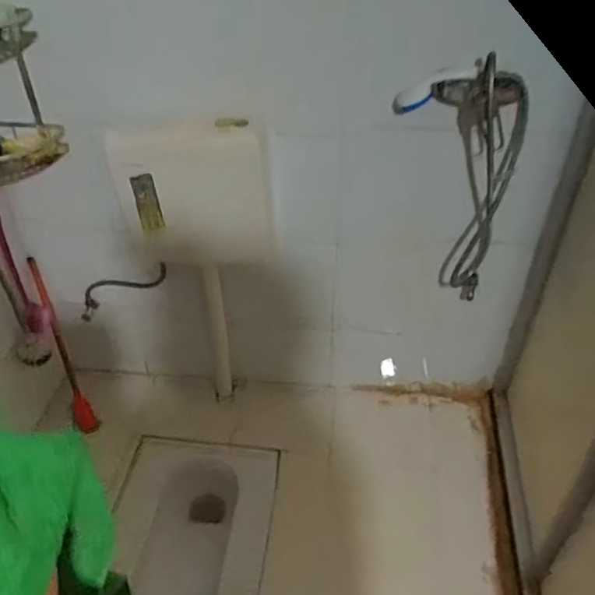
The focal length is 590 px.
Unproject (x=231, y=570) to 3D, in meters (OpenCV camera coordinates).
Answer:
(-0.179, 0.742, 1.598)

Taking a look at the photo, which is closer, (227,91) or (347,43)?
(227,91)

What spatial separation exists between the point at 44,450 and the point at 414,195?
1360 mm

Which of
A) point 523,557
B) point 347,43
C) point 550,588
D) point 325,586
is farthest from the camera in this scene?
point 325,586

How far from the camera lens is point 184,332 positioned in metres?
1.813

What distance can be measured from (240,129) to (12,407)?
96.1cm

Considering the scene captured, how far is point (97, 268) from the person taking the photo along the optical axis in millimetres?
1630

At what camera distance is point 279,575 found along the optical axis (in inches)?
72.77

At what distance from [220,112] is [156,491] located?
1.107m

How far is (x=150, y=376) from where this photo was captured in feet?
6.103

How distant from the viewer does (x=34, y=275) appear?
1649 millimetres

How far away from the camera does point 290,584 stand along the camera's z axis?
5.982 ft

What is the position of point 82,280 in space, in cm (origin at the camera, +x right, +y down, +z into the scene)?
(-61.1, -4.8, 167.2)

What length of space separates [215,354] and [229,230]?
0.514m

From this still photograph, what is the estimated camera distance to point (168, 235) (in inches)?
60.23

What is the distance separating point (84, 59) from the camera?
135.1cm

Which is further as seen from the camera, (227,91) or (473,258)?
(473,258)

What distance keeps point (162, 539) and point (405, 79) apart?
1.435 meters

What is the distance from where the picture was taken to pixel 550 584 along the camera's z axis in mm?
1184

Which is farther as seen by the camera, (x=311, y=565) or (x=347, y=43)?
(x=311, y=565)

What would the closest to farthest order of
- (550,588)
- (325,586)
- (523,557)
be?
(550,588) → (523,557) → (325,586)

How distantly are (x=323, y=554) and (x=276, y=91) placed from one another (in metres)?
1.355

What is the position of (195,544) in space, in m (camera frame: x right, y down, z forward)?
(-0.290, 0.706, 1.678)
